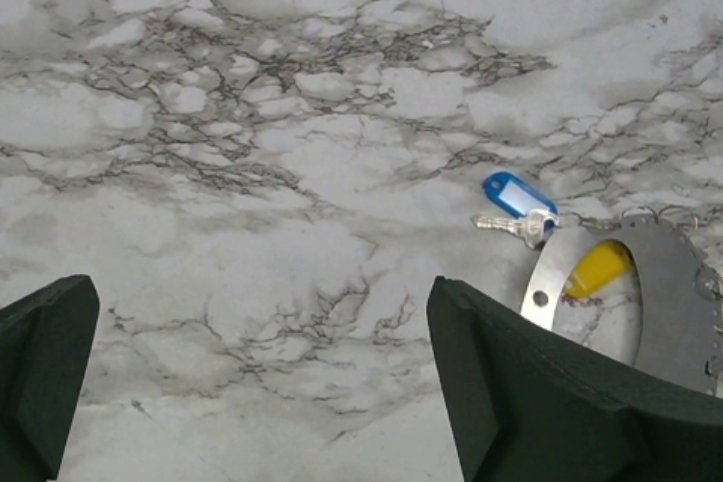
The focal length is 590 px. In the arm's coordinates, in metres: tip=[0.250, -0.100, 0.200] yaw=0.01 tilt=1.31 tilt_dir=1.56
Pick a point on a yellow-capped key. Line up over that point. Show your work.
Yellow-capped key: pixel (606, 262)
Spot straight below the gripper: (253, 398)
Gap right in the picture ≈ 0.212 m
Gap up in the picture ≈ 0.080 m
Picture right, in the arm's axes = (cos(yaw), sin(yaw)) = (cos(0.01), sin(0.01)) = (1.000, 0.010)
Picture up, in the arm's axes = (-sin(yaw), cos(yaw)) = (-0.010, 1.000)
Move = gap right · picture right + gap up · picture up = 0.212 · (1.000, 0.010) + 0.080 · (-0.010, 1.000) = (0.211, 0.082) m
Goal = tip + move = (0.250, -0.100) + (0.211, 0.082) = (0.461, -0.018) m
Distance to move = √(0.211² + 0.082²) = 0.226 m
Lined up already (within 0.02 m)? 0.226 ≥ 0.02, so no
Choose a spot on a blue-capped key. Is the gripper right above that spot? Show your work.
Blue-capped key: pixel (505, 189)
Spot straight below the gripper: (253, 398)
Gap right in the picture ≈ 0.155 m
Gap up in the picture ≈ 0.127 m
Picture right, in the arm's axes = (cos(yaw), sin(yaw)) = (cos(0.01), sin(0.01)) = (1.000, 0.010)
Picture up, in the arm's axes = (-sin(yaw), cos(yaw)) = (-0.010, 1.000)
Move = gap right · picture right + gap up · picture up = 0.155 · (1.000, 0.010) + 0.127 · (-0.010, 1.000) = (0.154, 0.129) m
Goal = tip + move = (0.250, -0.100) + (0.154, 0.129) = (0.404, 0.029) m
Distance to move = √(0.154² + 0.129²) = 0.201 m
Lined up (within 0.02 m)? 0.201 ≥ 0.02, so no
